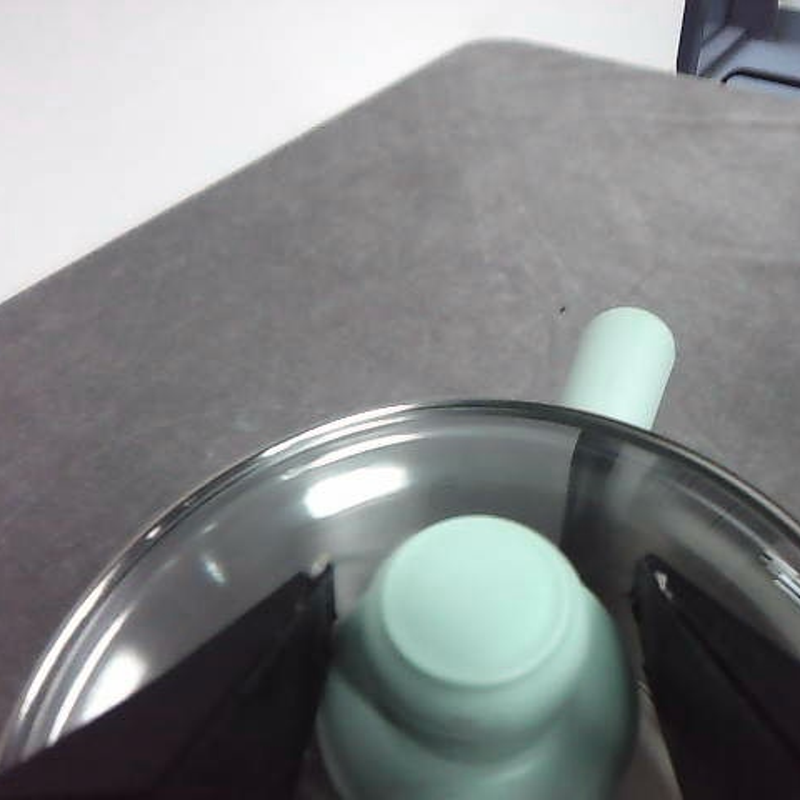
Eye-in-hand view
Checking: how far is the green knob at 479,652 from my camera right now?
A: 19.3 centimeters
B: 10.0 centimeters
B
